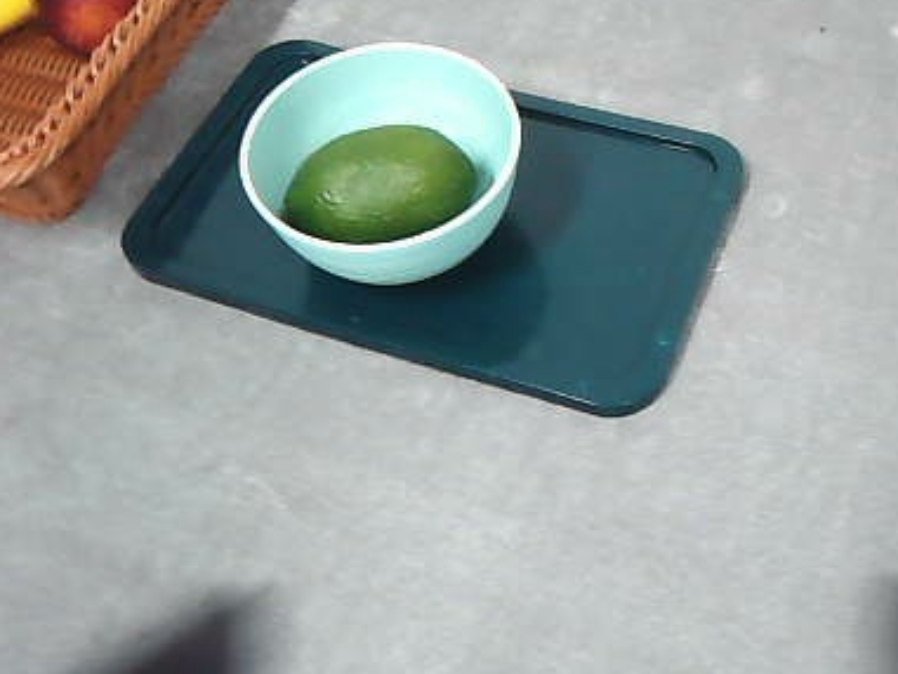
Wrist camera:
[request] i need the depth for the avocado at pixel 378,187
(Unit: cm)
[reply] About 44.5cm
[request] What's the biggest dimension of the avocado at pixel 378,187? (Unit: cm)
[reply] About 8.3cm
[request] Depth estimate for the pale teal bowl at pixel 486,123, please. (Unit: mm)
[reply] About 474mm
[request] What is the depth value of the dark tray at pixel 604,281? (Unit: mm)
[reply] About 480mm
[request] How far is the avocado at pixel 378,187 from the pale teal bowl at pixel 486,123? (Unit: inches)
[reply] About 2.4in
